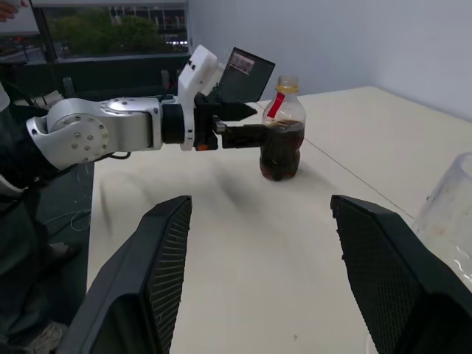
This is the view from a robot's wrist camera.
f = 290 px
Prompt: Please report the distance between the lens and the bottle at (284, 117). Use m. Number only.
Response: 0.385

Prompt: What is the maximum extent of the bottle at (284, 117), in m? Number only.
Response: 0.144

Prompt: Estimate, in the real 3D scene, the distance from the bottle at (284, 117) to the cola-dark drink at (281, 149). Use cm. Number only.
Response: 4.3

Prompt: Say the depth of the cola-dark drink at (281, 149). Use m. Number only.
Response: 0.398

